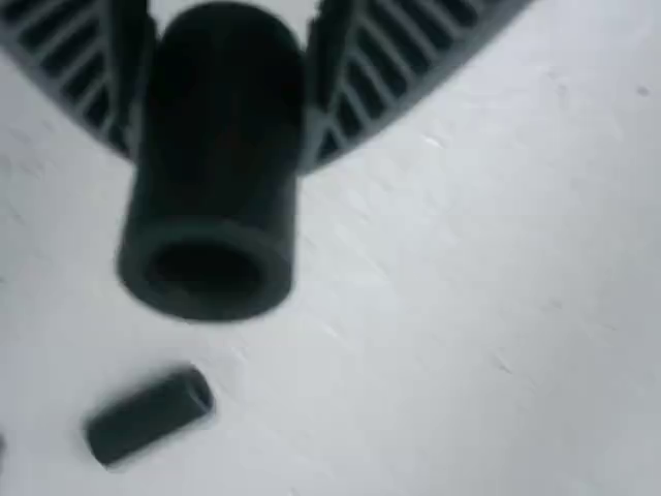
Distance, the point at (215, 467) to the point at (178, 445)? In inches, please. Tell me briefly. Best guess: 0.9 inches.
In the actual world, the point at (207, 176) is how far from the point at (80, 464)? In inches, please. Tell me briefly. Roughly 10.4 inches in a straight line.
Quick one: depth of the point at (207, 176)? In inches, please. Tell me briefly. Close to 2.0 inches.
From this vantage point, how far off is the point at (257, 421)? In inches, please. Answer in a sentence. It's 9.7 inches away.
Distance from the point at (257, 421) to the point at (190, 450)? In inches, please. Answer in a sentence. The distance is about 1.5 inches.
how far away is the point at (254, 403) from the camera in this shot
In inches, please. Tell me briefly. Somewhere near 9.8 inches.
